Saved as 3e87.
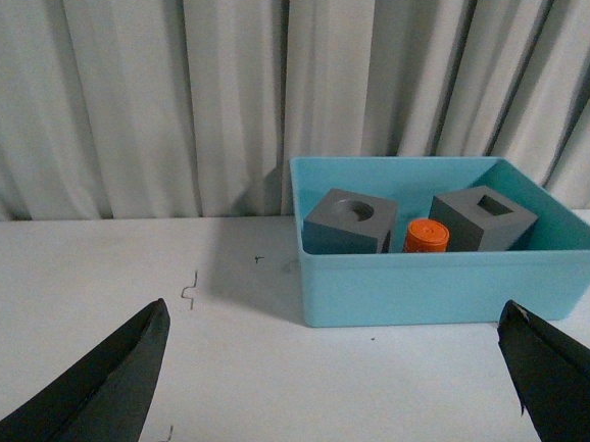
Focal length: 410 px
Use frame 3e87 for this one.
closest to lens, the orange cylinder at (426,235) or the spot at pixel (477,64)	the orange cylinder at (426,235)
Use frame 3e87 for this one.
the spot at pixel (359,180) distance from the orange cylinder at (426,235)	6.6 inches
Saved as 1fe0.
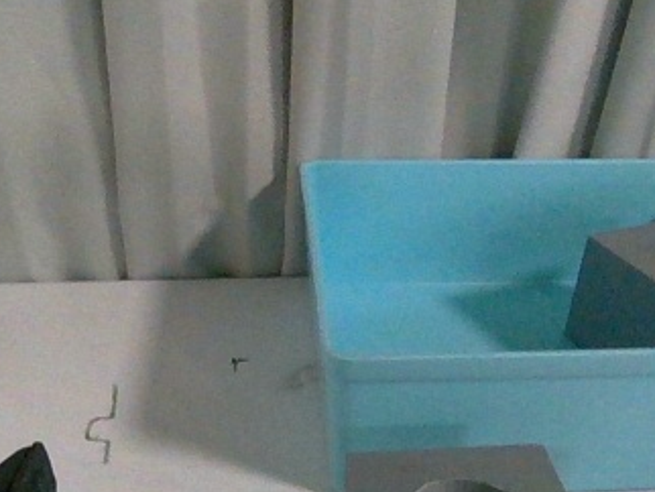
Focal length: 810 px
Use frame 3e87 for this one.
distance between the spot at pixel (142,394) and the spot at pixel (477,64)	22.2 inches
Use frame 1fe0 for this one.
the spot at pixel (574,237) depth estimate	24.4 inches
